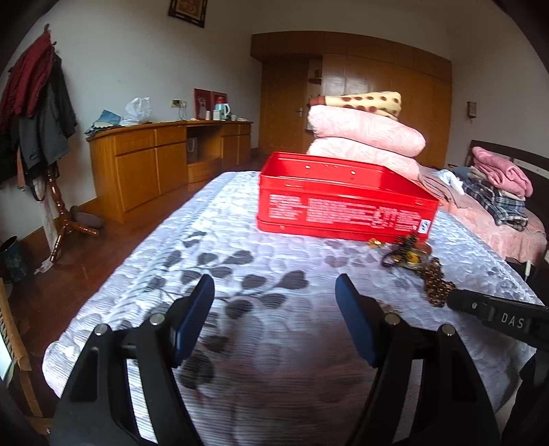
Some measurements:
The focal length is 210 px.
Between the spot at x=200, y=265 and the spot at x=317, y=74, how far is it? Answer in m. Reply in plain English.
My estimate is 3.933 m.
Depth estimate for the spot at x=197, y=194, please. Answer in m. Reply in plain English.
Looks like 0.364 m.
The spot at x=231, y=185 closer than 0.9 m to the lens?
Yes
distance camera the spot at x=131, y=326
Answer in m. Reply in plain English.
Roughly 0.110 m from the viewpoint.
